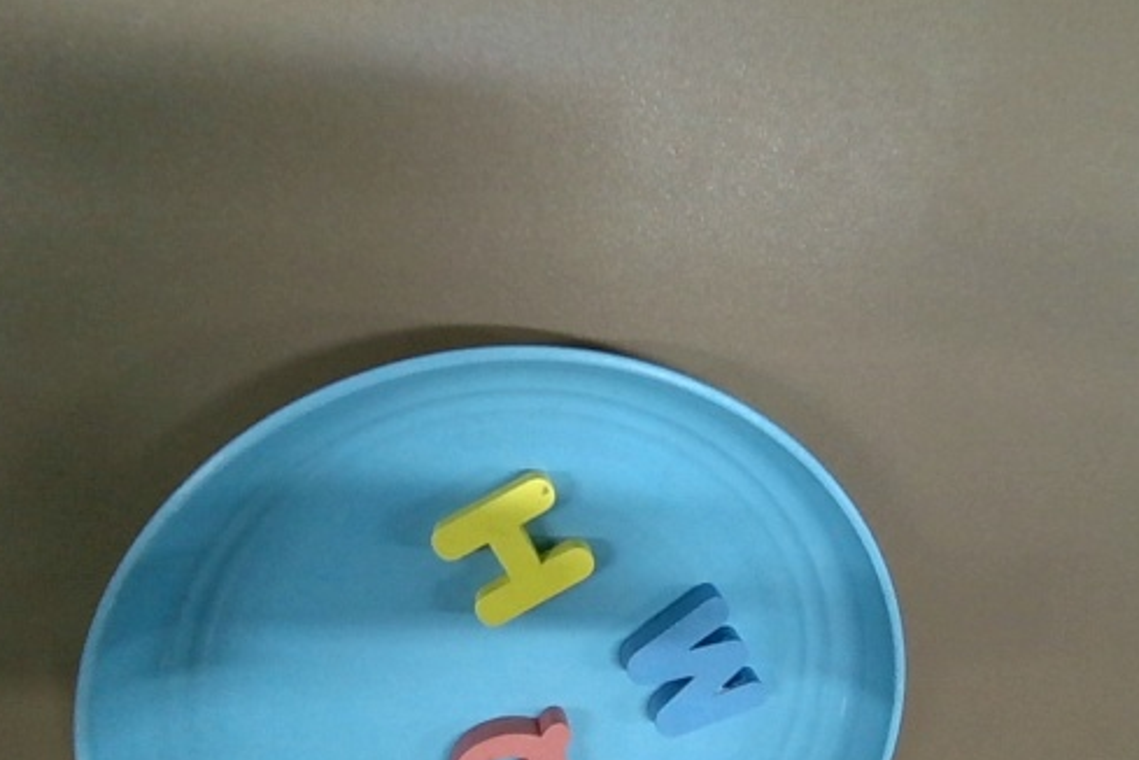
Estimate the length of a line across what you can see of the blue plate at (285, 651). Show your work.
Actual size ≈ 19.3 cm
Edges: (80, 688), (902, 688)
Size in pixels = 902 − 80 = 822 px
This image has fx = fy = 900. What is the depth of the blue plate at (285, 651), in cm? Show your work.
Distance from the camera = focal length × actual size ÷ size in pixels = 900 × 19.3 ÷ 822 = 21.1 cm
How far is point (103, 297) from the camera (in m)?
0.192
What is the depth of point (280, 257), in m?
0.197
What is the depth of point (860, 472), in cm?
24.5
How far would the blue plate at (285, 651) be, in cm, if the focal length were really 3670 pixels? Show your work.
Distance from the camera = focal length × actual size ÷ size in pixels = 3670 × 19.3 ÷ 822 = 86.2 cm
